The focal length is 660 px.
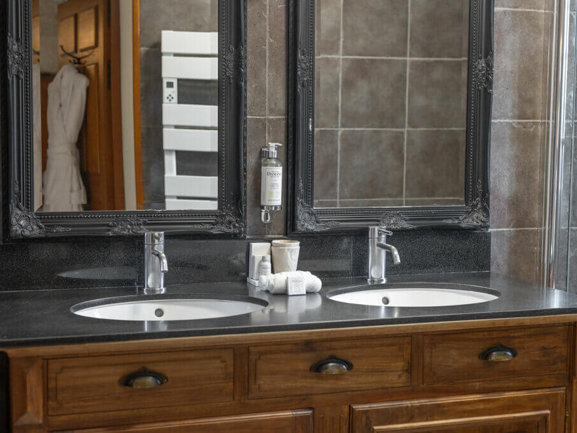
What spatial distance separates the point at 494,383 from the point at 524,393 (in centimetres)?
9

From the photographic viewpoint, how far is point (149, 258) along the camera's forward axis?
188 centimetres

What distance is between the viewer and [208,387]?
59.3 inches

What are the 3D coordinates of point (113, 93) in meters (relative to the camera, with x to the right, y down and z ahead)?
(-0.51, -0.35, 1.90)

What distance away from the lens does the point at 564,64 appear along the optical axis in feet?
7.08

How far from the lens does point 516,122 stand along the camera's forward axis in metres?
2.26

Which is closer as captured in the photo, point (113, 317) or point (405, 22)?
point (113, 317)

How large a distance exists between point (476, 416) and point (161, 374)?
81cm

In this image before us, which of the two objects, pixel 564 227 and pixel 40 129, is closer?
pixel 40 129

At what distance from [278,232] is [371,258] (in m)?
0.30

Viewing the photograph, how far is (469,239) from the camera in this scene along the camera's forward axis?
2.24m

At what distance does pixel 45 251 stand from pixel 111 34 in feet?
2.12

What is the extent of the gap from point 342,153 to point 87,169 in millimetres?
773

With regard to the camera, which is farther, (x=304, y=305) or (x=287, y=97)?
(x=287, y=97)

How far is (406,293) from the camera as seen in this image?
2.04m

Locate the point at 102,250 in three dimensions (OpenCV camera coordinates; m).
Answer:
(-0.54, 0.10, 1.92)

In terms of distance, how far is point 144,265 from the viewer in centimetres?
191

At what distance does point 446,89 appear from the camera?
7.14ft

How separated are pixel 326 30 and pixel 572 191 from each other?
3.18ft

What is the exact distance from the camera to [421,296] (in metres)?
2.04

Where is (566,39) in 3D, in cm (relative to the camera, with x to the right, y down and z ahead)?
(91, -58, 215)
